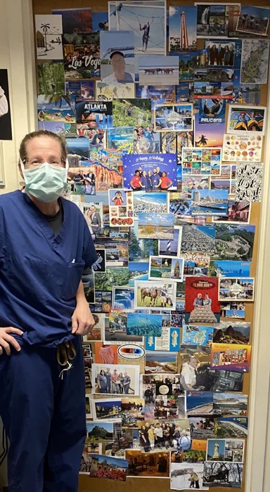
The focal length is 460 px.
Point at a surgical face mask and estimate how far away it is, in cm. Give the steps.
Position in the image: (45, 180)
Edges: (24, 180), (66, 181)
Size in pixels = √((66 − 24)² + (181 − 180)²) = 42 px
Real size ≈ 13.3 cm
Distance = focal length × real size / size in pixels = 460 × 13.3 / 42 = 145.7 cm
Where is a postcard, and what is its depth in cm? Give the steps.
Position in the image: (150, 172)
Edges: (123, 171), (176, 172)
Size in pixels = √((176 − 123)² + (172 − 171)²) = 53 px
Real size ≈ 20.1 cm
Distance = focal length × real size / size in pixels = 460 × 20.1 / 53 = 174.5 cm
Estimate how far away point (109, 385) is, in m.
1.896
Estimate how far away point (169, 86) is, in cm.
172.3
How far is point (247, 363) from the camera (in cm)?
186.9
